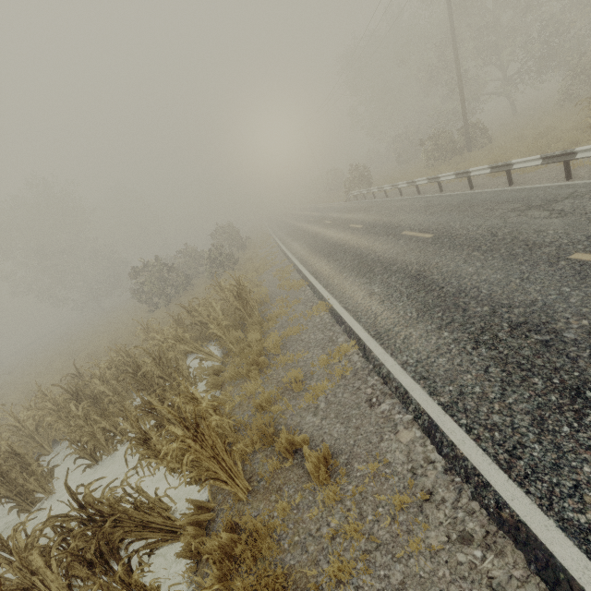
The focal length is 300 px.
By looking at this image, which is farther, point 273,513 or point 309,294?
point 309,294

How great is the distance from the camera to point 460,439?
3293 millimetres

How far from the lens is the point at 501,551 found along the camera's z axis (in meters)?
2.45

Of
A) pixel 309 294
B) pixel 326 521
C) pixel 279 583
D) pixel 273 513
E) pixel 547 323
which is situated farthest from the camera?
pixel 309 294

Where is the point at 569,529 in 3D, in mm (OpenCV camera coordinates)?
(2117, 1810, 2285)

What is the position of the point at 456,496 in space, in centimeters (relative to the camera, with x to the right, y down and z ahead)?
(161, 200, 294)

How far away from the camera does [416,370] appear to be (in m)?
4.49

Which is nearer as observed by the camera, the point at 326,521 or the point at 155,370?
the point at 326,521

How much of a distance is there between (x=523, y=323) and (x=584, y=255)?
198 cm

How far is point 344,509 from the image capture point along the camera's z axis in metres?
3.35

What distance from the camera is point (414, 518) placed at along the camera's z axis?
9.73ft

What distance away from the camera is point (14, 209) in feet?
109

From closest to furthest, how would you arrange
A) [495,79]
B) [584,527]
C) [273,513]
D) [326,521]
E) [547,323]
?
[584,527] < [326,521] < [273,513] < [547,323] < [495,79]

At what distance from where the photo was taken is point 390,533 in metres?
2.95

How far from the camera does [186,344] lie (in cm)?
873

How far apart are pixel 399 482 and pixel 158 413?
480 centimetres

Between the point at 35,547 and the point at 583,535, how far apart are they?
615 centimetres

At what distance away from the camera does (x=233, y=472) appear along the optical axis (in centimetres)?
403

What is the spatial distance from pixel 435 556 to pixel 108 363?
9.34 m

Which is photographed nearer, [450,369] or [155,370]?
[450,369]

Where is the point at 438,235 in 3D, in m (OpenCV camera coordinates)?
(4.24, -1.80, 8.78)
